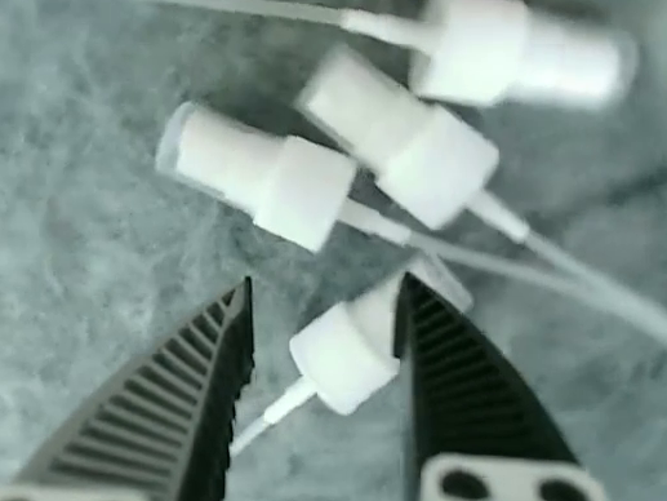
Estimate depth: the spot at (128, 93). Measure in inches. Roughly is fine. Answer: 6
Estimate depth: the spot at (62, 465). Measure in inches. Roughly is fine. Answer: 3
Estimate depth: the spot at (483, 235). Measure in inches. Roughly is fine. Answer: 6
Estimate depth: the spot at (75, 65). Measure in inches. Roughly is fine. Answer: 5
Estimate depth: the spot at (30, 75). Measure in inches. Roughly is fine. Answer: 6
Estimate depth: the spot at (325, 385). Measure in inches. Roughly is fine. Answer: 6
